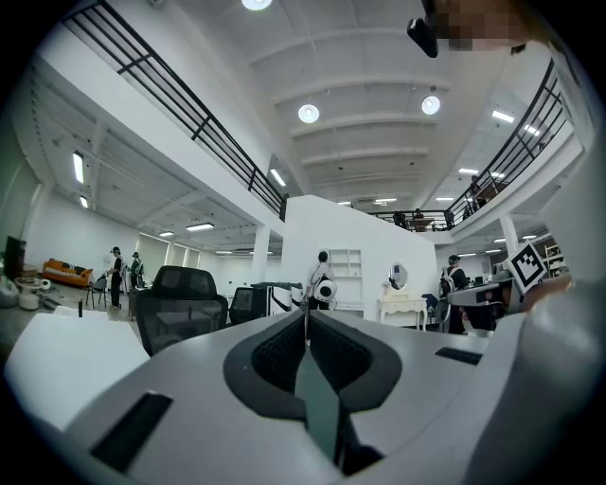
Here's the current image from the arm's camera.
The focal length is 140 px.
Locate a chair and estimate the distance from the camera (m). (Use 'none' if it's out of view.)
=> (179, 305), 0.57 meters
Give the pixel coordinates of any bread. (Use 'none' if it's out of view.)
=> none
